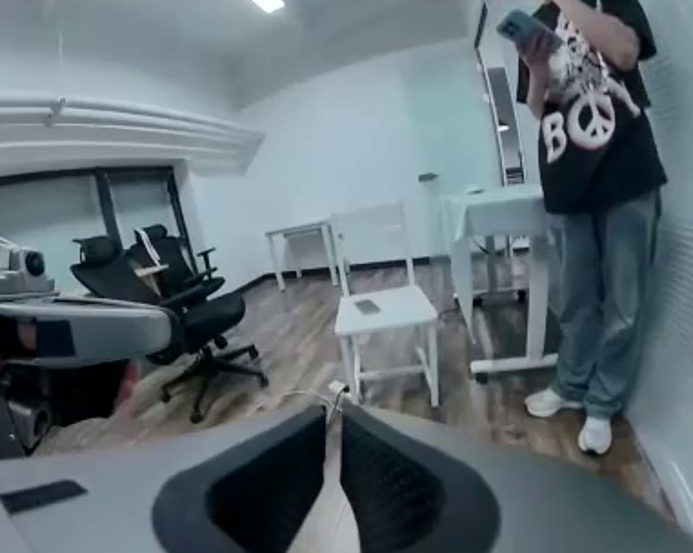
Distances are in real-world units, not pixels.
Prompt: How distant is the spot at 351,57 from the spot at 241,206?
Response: 2.29 m

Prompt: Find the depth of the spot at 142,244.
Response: 2.15 m

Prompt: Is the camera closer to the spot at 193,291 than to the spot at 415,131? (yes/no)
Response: Yes

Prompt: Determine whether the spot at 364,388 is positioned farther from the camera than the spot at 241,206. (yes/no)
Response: No

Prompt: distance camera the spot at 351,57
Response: 2.62 m

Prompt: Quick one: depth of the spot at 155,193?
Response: 2.57 m

